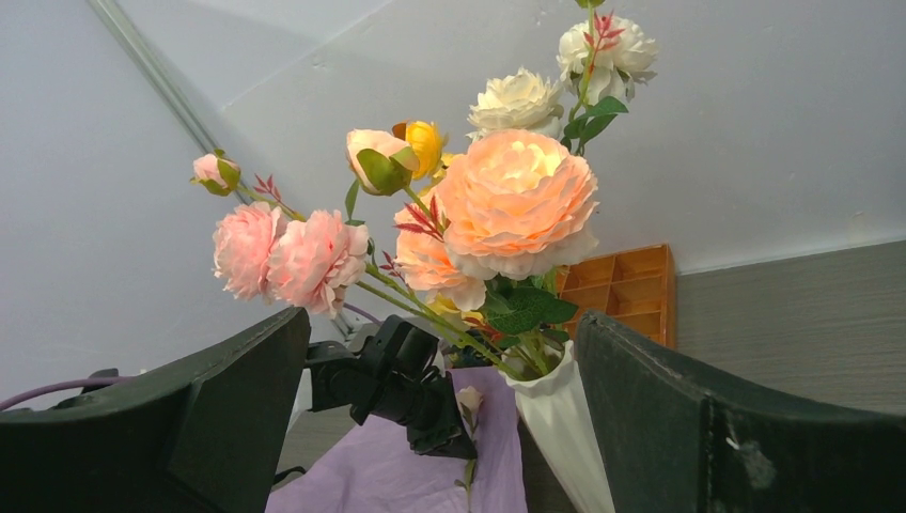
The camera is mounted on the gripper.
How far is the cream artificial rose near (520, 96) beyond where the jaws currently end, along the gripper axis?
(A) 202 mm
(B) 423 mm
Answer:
A
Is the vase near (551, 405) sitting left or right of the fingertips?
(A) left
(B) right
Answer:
B
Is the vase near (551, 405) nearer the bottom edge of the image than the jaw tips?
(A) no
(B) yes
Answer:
B
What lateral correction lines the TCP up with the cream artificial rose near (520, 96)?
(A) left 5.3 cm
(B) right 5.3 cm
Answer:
B
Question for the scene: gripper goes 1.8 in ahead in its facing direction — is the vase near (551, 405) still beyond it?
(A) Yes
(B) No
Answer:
A
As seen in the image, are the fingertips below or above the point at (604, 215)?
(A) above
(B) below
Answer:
B
